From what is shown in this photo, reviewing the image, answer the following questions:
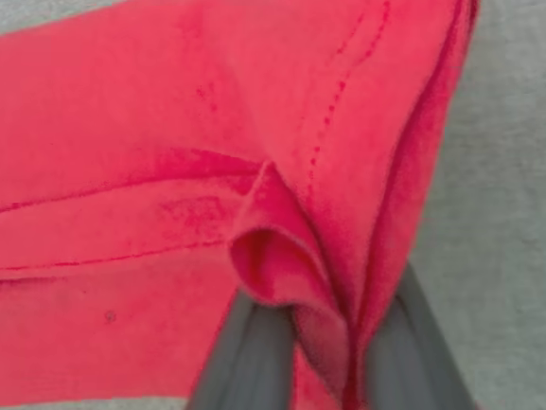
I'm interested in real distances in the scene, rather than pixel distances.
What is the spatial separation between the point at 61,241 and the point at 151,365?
2.12 inches

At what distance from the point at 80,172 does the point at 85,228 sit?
0.064ft

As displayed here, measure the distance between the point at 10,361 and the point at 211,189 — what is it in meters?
0.116

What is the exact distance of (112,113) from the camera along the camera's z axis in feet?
0.506

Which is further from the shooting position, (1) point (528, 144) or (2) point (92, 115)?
(2) point (92, 115)

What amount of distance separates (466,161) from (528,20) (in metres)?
0.045

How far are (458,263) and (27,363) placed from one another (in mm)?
165

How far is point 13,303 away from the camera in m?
0.186

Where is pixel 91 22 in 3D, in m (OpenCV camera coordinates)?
(-0.061, -0.062, 0.157)

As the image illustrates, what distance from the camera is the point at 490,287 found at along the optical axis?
0.443ft

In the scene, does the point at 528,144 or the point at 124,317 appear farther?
the point at 124,317

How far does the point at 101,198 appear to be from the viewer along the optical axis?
0.164 meters

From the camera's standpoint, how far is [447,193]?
13.6 centimetres

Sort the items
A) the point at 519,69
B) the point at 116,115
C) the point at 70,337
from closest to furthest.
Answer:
1. the point at 519,69
2. the point at 116,115
3. the point at 70,337

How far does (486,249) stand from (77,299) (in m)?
0.142

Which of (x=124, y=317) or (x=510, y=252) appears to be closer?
(x=510, y=252)

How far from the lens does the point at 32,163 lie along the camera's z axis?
174 mm

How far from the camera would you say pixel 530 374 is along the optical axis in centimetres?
13.3

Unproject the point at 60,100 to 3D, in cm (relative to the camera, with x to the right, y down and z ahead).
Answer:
(-7.2, -3.6, 16.2)

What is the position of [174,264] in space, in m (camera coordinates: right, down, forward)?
(-0.032, 0.019, 0.158)

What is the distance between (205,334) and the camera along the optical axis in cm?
15.8

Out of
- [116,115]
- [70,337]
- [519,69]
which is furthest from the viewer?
[70,337]

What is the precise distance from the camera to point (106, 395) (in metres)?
0.185
